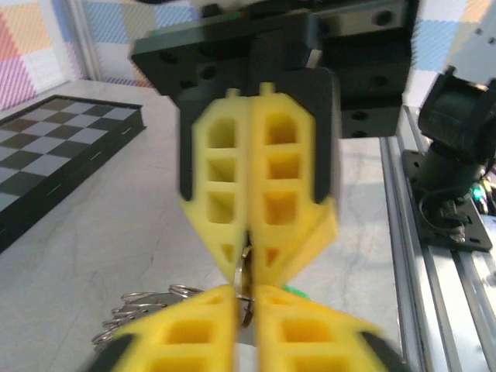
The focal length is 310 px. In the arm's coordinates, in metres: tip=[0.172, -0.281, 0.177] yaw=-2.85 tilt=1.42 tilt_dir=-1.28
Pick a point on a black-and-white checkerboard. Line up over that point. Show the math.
Black-and-white checkerboard: at (42, 139)
Where the gripper would land: below the image
Gap right in the image: about -0.278 m
Gap up in the image: about 0.328 m
Image right, in the arm's axes = (cos(yaw), sin(yaw)) = (cos(-2.85), sin(-2.85)) = (-0.958, -0.287)
Image up, in the arm's axes = (-sin(yaw), cos(yaw)) = (0.287, -0.958)
Move = gap right * image right + gap up * image up = -0.278 * (-0.958, -0.287) + 0.328 * (0.287, -0.958) = (0.360, -0.234) m
Goal = tip + move = (0.172, -0.281) + (0.360, -0.234) = (0.532, -0.515) m
Distance to move = sqrt(0.360^2 + (-0.234)^2) = 0.429 m
Already lined up (within 0.02 m)? 0.429 >= 0.02, so no
